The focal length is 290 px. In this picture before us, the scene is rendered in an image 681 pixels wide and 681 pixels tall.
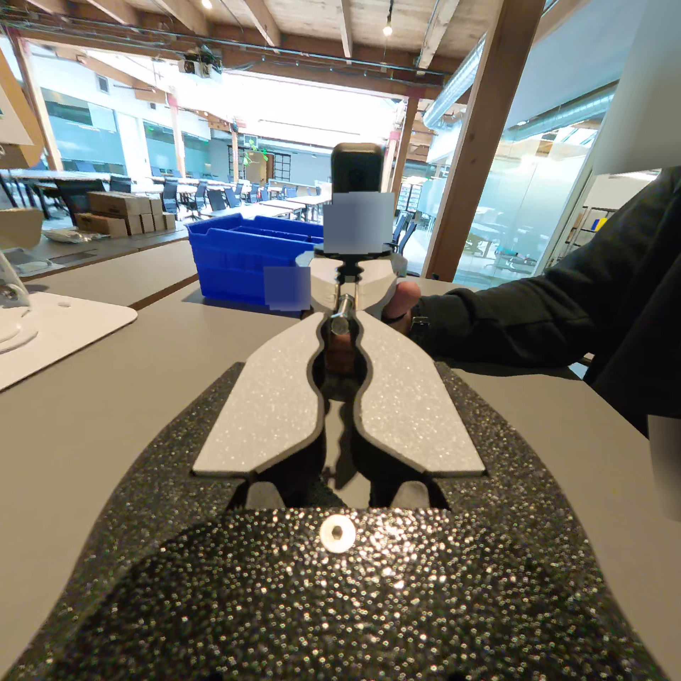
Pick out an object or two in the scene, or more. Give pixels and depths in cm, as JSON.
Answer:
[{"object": "blue bin", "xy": [236, 258], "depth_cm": 39.4}, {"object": "grey table", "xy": [129, 387], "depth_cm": 24.4}, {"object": "white base plate", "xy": [55, 331], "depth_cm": 29.5}]

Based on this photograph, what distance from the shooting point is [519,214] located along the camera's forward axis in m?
3.376

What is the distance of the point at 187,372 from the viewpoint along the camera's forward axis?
0.892 ft

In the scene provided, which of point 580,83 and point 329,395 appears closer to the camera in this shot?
point 329,395

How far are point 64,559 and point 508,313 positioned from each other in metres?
0.432

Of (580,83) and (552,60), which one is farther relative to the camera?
(552,60)

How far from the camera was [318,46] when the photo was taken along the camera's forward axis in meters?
4.832

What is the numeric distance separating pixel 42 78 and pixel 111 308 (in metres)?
8.101

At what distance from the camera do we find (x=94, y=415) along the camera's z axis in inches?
8.41

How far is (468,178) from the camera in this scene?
1.590 meters

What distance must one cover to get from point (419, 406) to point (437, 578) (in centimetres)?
4.1

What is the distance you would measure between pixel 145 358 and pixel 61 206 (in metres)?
5.777

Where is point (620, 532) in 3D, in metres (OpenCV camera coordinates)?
(0.188, 0.128, 0.191)

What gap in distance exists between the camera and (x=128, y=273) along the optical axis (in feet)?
1.548

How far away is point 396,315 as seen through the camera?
0.253m

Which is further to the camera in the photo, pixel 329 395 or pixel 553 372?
pixel 553 372

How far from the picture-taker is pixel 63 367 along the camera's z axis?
25.4 cm

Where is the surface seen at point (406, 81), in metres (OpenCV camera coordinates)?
(1.151, -4.533, 4.999)
